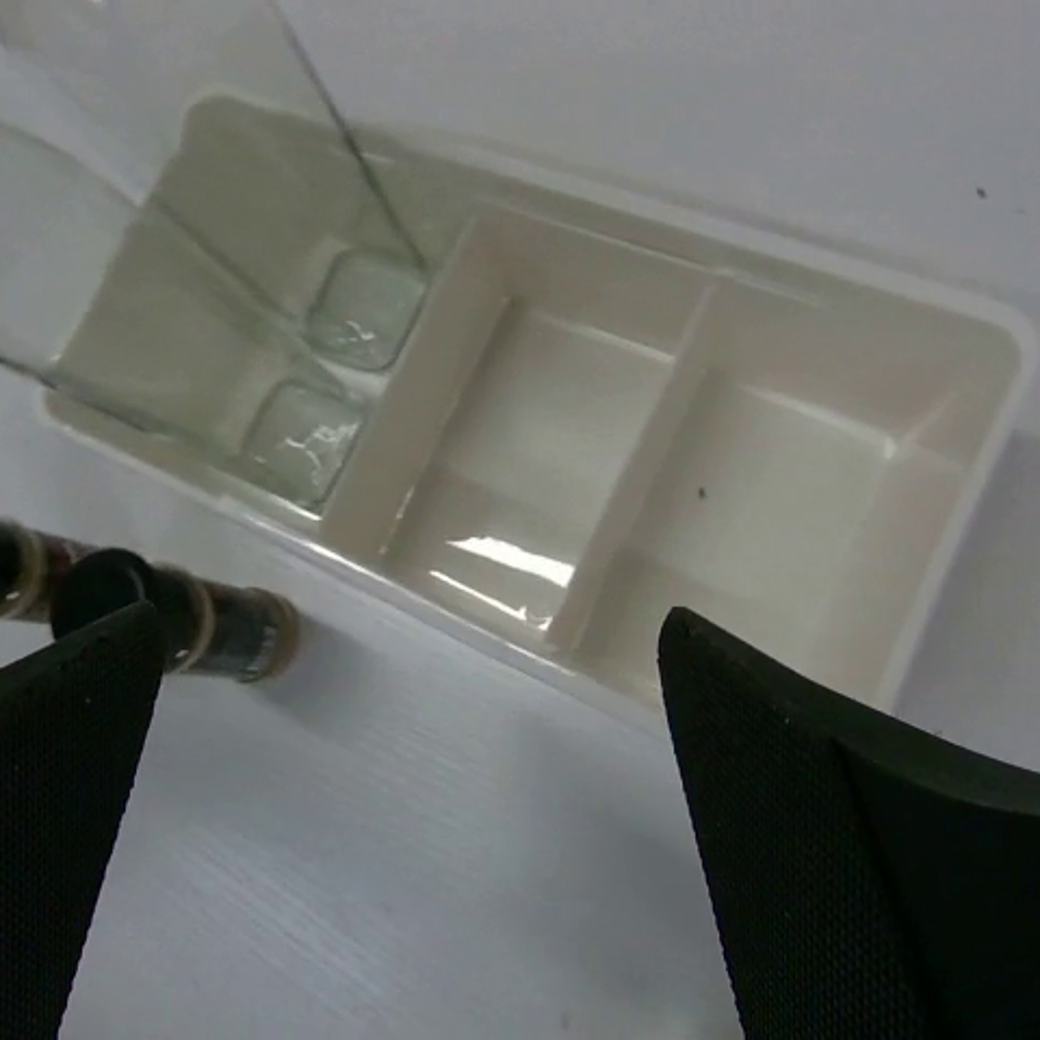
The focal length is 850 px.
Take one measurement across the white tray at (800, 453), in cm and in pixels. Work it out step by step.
True span ≈ 14.4 cm
Edge pixels: (457, 634), (605, 190)
Apparent span = √((605 - 457)² + (634 - 190)²) = 468 px
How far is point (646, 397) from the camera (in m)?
0.334
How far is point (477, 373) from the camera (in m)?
0.356
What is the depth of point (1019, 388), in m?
0.216
